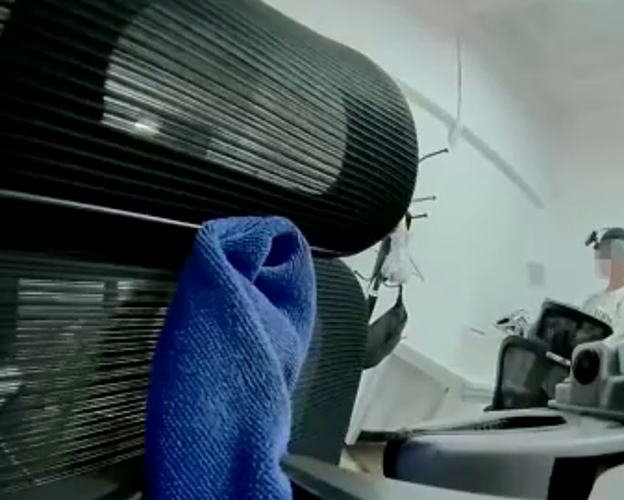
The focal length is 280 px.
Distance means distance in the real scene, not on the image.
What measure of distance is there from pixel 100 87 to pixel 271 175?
0.078m

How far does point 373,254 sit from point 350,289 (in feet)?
3.829

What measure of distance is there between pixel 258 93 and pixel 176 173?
5.8 cm

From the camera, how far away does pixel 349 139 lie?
6.37 inches

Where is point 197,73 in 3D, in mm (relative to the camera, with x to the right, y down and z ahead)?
(-40, -73, 103)

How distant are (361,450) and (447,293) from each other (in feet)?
3.810

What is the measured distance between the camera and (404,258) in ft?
4.066

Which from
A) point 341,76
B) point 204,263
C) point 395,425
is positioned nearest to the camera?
point 204,263

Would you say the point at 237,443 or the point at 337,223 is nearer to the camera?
the point at 237,443

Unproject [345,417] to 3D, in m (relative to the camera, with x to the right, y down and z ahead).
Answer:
(0.040, 0.154, 0.242)

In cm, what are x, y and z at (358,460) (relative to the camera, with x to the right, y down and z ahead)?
(36.8, 124.8, 146.7)

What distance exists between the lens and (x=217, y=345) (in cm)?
6.9

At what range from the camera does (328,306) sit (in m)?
0.225

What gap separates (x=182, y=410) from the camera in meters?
0.057

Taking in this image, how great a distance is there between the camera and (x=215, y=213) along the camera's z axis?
0.110 m

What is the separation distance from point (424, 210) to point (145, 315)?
6.012ft

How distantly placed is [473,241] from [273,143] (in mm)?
2144

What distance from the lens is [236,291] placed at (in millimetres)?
78

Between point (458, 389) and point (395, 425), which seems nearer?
point (458, 389)

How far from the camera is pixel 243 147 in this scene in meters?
0.119

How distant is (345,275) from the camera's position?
9.62 inches

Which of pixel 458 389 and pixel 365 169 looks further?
pixel 458 389

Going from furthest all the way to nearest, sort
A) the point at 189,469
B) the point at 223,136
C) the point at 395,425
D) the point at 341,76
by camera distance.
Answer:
the point at 395,425 > the point at 341,76 > the point at 223,136 > the point at 189,469
